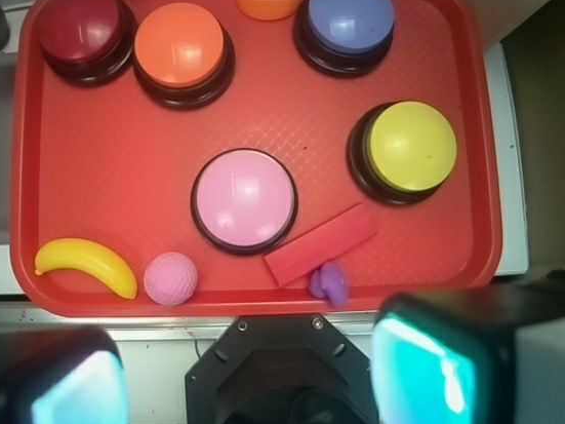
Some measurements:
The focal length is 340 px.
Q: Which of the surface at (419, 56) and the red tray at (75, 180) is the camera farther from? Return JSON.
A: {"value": "surface at (419, 56)"}
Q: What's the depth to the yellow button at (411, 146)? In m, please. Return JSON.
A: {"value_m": 0.264}
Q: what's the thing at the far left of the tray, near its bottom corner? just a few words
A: a toy banana
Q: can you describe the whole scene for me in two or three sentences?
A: a red tray seen from above holds several round buttons with black bases, in colours like dark red, orange, blue, yellow and pink. along its lower part there's a toy banana, a pink textured ball, a red block and a small purple object. parts of a gripper with glowing cyan areas show at the bottom of the picture.
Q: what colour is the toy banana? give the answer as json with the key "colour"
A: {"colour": "yellow"}
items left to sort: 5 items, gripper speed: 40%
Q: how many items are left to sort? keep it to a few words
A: 5 items
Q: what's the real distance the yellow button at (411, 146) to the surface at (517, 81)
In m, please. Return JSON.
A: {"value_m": 0.152}
